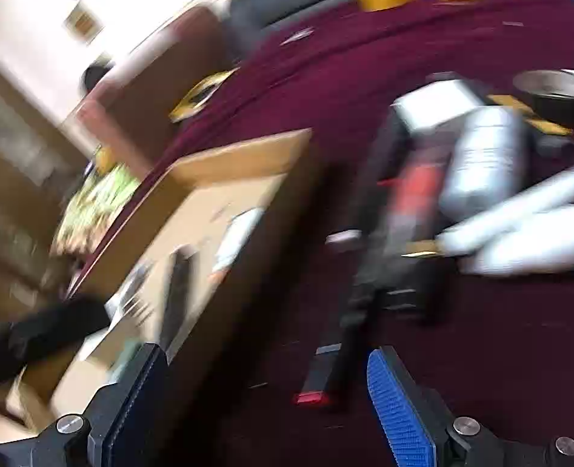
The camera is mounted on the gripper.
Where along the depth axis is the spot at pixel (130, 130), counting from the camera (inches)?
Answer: 55.3 in
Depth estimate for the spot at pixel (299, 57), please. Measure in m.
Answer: 0.562 m
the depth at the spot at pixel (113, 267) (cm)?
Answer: 36.8 cm
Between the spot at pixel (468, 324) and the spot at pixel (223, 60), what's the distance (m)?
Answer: 1.924 m
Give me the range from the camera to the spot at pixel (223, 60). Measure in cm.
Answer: 178.4 cm
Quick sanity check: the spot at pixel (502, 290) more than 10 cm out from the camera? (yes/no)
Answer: Yes
